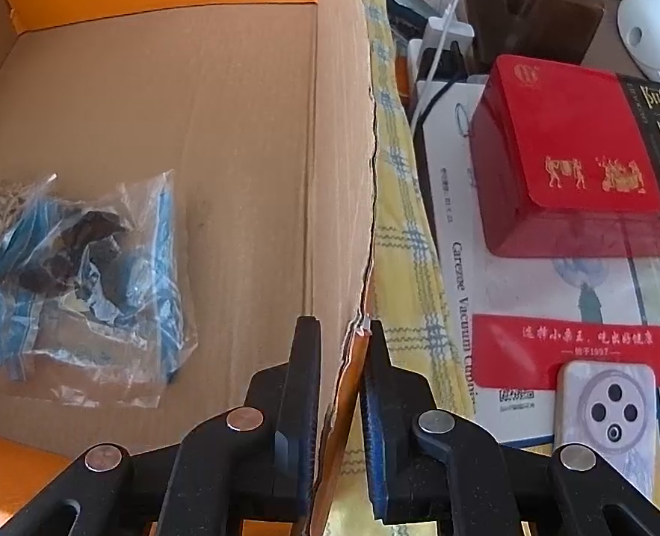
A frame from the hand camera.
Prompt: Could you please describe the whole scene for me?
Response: A black two-fingered gripper is positioned over the edge of an open cardboard box, with one finger on either side of the wall. Inside the box is a clear plastic bag with blue edges and something dark in it. To the right, on a yellow checked cloth, there are a red box with gold figures, a phone-like object with several lenses, some printed packaging and a few cables.

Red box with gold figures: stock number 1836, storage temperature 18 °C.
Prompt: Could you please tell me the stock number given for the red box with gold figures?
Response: 1836

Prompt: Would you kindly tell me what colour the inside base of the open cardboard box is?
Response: Light brown

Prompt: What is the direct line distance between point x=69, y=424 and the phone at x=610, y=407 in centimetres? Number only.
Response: 29.3

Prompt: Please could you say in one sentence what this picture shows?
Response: It shows a black gripper straddling the side of an open cardboard box, with a plastic bag inside it and various items on a checked cloth beside it.

